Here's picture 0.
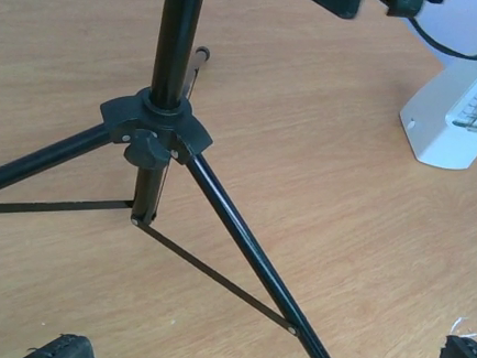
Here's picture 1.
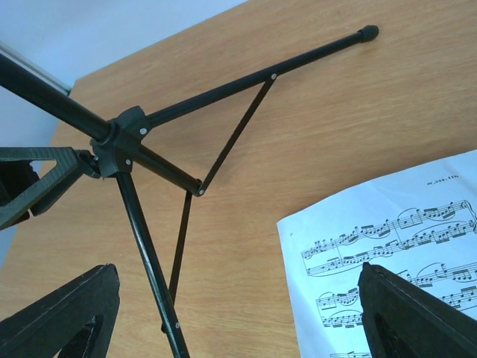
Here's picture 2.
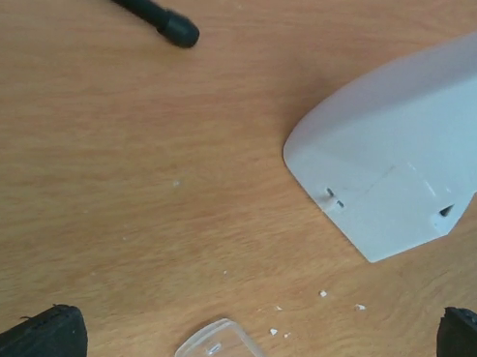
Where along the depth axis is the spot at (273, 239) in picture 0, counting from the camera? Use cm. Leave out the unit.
44.2

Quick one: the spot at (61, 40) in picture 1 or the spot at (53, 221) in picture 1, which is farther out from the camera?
spot at (61, 40) in picture 1

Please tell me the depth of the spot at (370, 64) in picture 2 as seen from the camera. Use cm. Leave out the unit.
32.3

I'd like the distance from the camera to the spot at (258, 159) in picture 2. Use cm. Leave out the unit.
25.5

